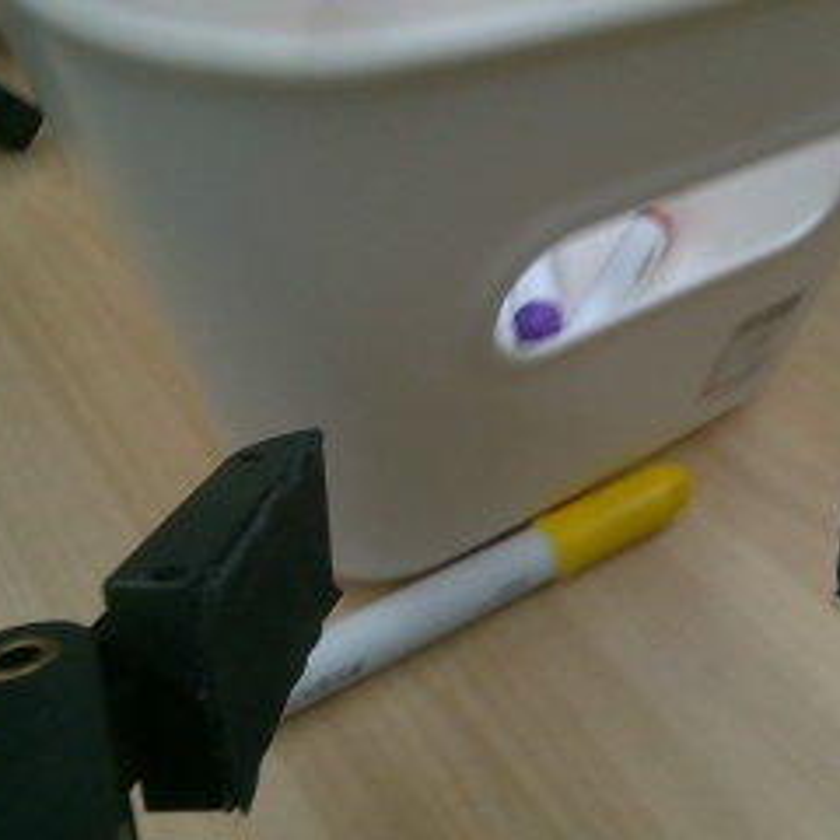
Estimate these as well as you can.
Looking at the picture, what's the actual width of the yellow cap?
Roughly 1.6 cm
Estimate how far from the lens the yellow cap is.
Roughly 20.1 cm
